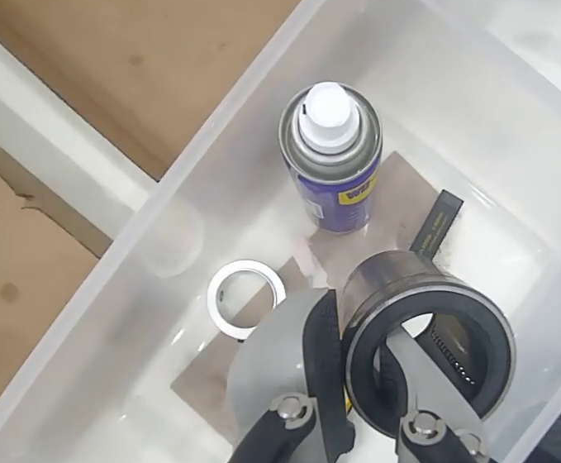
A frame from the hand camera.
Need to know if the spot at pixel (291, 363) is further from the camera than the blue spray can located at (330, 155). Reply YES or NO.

NO

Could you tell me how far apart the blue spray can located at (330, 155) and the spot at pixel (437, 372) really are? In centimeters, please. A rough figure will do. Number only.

10

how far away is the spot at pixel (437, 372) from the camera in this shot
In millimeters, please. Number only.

102

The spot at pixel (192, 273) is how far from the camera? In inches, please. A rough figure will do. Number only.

10

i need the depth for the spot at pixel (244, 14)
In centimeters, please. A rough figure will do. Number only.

30

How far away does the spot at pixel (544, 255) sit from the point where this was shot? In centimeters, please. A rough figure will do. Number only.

24

